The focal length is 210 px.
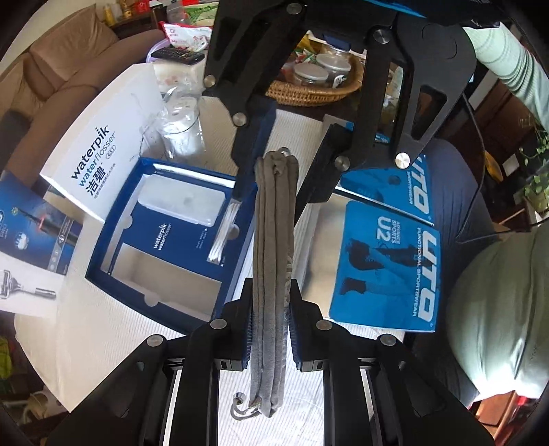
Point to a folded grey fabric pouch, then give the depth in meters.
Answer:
[273,240], 0.097 meters

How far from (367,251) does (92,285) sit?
0.450 meters

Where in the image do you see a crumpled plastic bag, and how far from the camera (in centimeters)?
(178, 117), 21.4 centimeters

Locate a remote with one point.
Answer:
(178, 55)

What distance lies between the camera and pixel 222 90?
8.7 cm

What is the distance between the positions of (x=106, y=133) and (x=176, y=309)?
0.738 feet

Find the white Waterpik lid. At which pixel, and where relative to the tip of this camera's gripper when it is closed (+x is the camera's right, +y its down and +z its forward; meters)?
(100, 144), offset (-0.198, -0.132, 0.043)

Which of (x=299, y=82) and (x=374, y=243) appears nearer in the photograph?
(x=374, y=243)

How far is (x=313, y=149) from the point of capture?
38.7 centimetres

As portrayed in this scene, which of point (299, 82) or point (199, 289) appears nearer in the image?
point (199, 289)

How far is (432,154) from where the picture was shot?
1.091 ft

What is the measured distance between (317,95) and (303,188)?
38.5 cm

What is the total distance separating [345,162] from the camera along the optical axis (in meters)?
0.086

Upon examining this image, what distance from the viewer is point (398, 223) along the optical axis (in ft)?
0.892

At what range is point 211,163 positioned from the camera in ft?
1.116

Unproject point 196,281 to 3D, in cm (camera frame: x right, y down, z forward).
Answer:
(-8.2, 6.1, 22.2)

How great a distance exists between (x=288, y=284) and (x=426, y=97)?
0.345 ft

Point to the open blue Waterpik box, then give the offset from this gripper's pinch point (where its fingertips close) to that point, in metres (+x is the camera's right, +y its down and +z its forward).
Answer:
(165, 240), offset (-0.127, -0.019, 0.104)

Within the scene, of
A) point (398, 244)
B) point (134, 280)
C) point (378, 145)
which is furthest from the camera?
point (398, 244)

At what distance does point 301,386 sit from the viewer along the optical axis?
240 mm

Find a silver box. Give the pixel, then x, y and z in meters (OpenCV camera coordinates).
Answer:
[317, 247], at (0.061, 0.025, 0.260)

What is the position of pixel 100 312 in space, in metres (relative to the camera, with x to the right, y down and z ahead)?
(-0.291, 0.145, 0.253)

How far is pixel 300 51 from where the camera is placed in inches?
16.52
